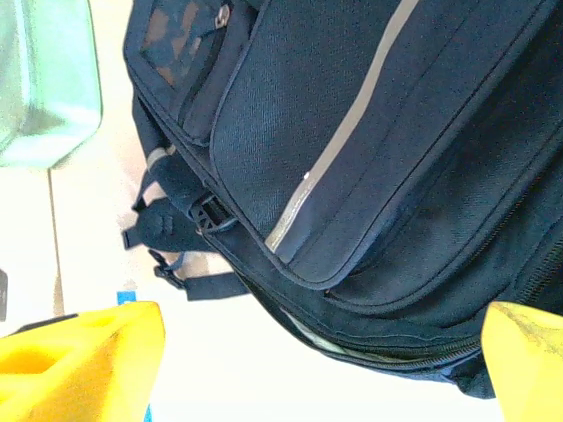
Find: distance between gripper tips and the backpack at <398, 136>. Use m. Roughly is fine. 0.11 meters
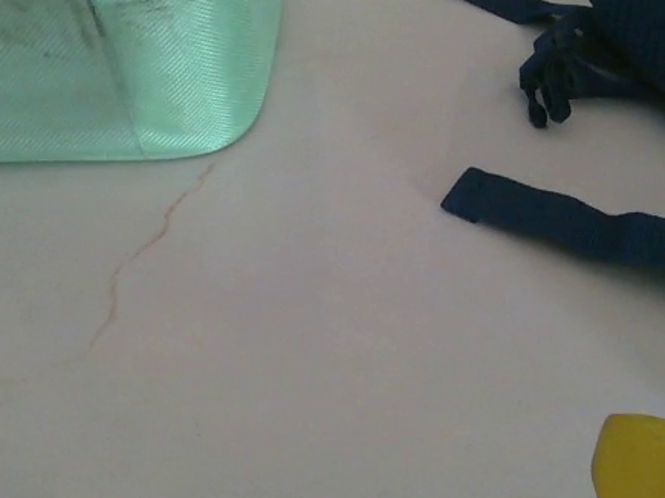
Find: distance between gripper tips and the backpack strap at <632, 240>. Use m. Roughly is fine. 0.15 meters
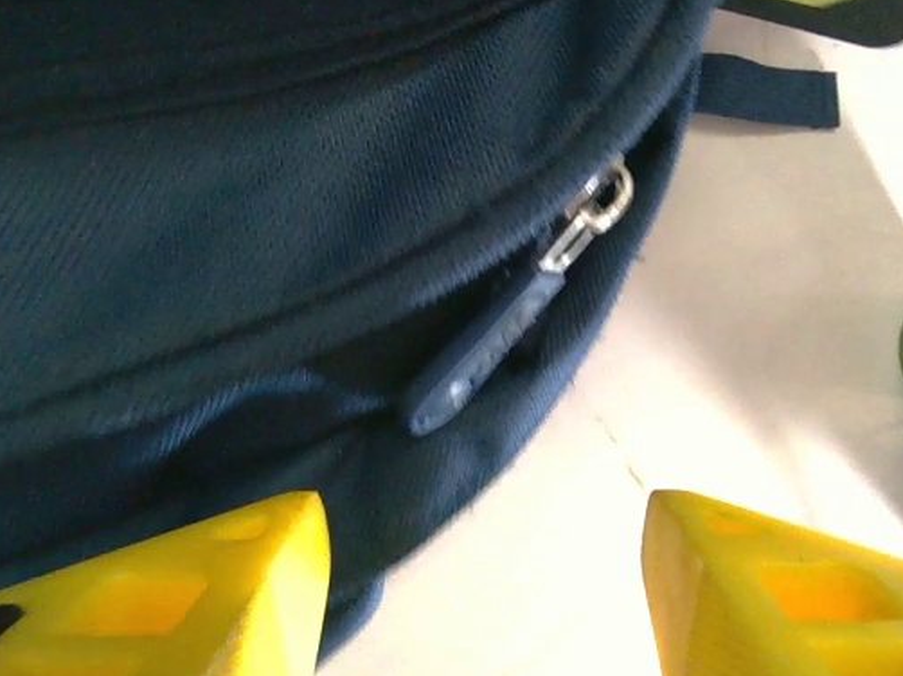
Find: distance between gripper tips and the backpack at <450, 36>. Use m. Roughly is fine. 0.06 meters
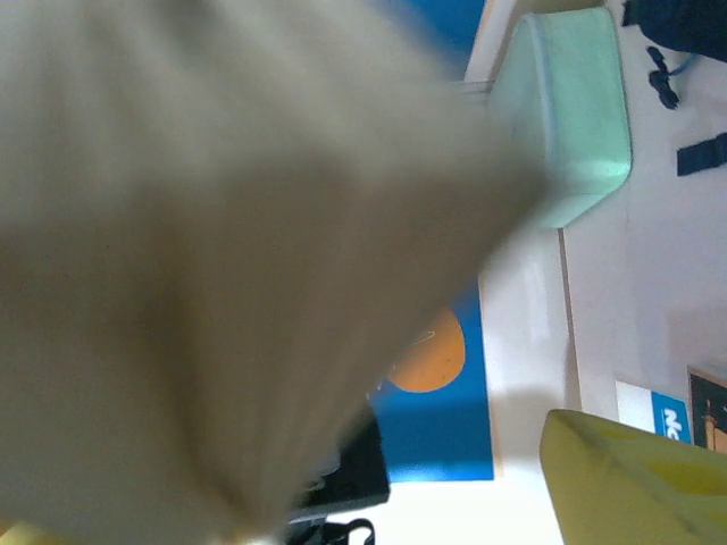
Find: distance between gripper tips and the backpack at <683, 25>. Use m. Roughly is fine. 0.44 meters
